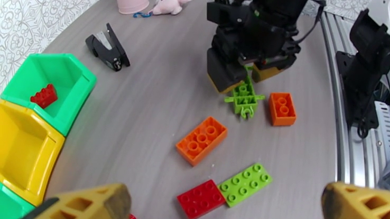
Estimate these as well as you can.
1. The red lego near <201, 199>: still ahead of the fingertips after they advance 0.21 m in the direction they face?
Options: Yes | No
No
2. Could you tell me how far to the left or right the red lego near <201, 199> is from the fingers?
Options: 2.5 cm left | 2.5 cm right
2.5 cm left
